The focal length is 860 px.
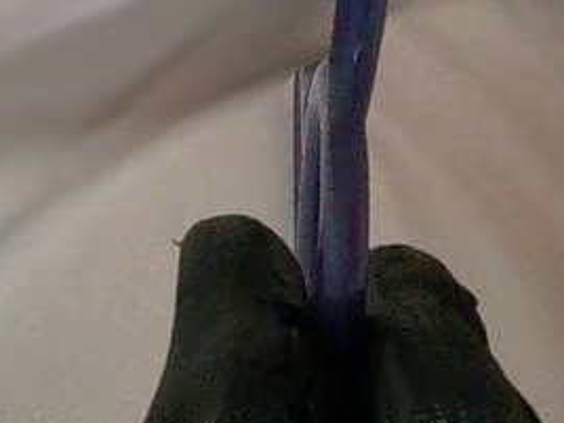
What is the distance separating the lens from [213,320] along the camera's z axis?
0.07m

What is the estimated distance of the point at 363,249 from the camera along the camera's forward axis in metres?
0.08

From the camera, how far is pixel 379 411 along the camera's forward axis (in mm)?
69

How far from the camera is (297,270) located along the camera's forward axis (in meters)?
0.08

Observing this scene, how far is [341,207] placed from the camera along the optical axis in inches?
3.34

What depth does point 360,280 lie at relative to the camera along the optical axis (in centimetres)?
8.0
